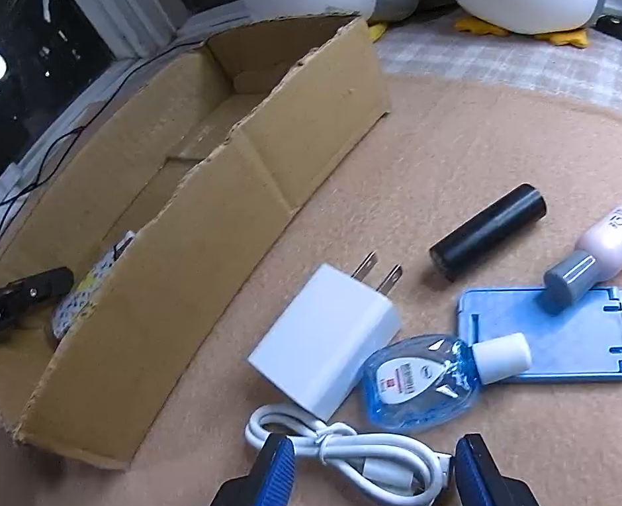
**Question:** camera distance: the spot at pixel column 203, row 11 less than the spot at pixel column 63, row 263?
**Answer:** No

**Question:** Estimate how far from the lens the spot at pixel column 316, row 5 is. Round it. Reply in plain English.
**Answer:** In this image, the depth of the spot at pixel column 316, row 5 is roughly 0.30 m.

**Question:** Depth reading at the spot at pixel column 530, row 79? Round it. Reply in plain English.
**Answer:** From the viewpoint of this photo, the spot at pixel column 530, row 79 is 0.22 m away.

**Question:** Find the depth of the spot at pixel column 601, row 430. Round it. Reply in plain English.
**Answer:** The range from the camera to the spot at pixel column 601, row 430 is 0.10 m.

**Question:** Judging from the image, how far is the spot at pixel column 203, row 11 from the spot at pixel column 548, row 112? Round it. Reply in plain English.
**Answer:** The 3D distance between the spot at pixel column 203, row 11 and the spot at pixel column 548, row 112 comes to 0.60 m.

